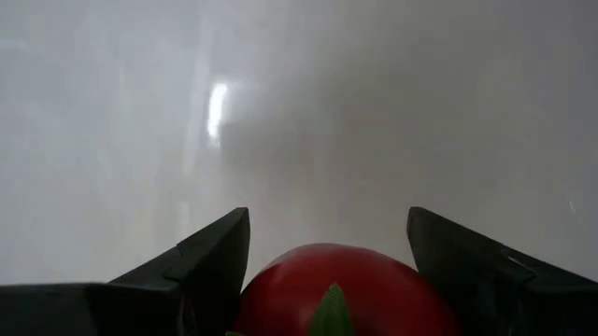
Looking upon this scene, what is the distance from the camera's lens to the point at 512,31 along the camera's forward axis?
0.695ft

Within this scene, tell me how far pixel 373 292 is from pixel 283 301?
0.070 feet

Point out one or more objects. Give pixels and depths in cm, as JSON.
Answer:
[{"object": "green leaf", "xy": [332, 289], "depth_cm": 7.0}]

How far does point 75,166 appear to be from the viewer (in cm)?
21.2

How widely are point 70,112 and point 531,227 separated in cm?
36.0

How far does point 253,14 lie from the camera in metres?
0.199

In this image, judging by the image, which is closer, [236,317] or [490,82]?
[236,317]

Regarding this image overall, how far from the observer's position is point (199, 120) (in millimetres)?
211

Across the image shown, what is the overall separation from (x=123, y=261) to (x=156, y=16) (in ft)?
0.587

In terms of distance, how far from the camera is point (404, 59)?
0.211 meters

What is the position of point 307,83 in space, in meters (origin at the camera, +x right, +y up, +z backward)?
(0.004, 0.061, -0.211)

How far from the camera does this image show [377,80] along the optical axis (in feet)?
0.699

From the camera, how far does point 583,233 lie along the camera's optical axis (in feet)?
0.824

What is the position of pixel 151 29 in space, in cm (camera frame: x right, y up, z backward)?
(-9.8, 9.3, -19.6)

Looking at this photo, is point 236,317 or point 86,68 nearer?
point 236,317

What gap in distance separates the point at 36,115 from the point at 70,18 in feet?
0.226

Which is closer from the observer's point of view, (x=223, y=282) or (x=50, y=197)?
(x=223, y=282)

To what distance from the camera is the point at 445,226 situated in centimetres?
8.7
